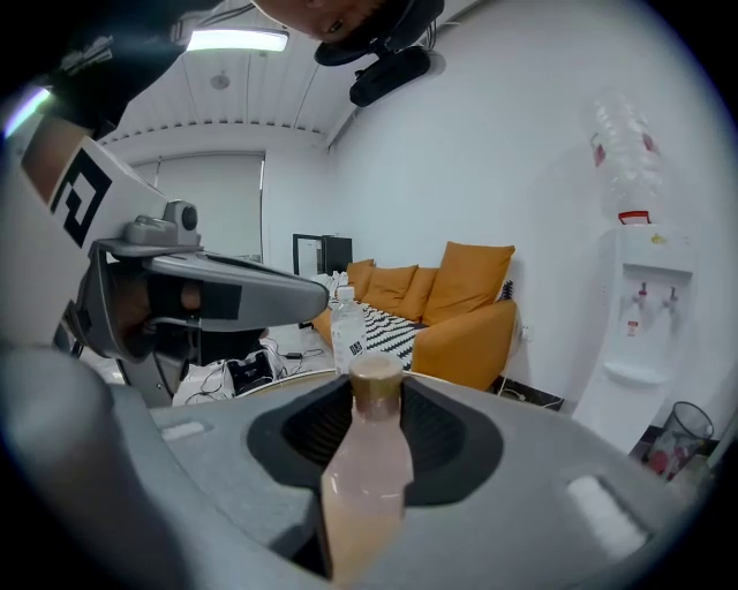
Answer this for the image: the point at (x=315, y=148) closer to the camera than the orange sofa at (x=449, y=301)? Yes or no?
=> no
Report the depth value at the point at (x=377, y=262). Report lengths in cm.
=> 179.1 cm
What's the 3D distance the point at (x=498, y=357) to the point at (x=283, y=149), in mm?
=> 3671 mm
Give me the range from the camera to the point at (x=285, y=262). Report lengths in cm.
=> 251.4 cm
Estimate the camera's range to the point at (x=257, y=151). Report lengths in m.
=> 2.092 m
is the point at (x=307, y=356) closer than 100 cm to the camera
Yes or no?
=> no
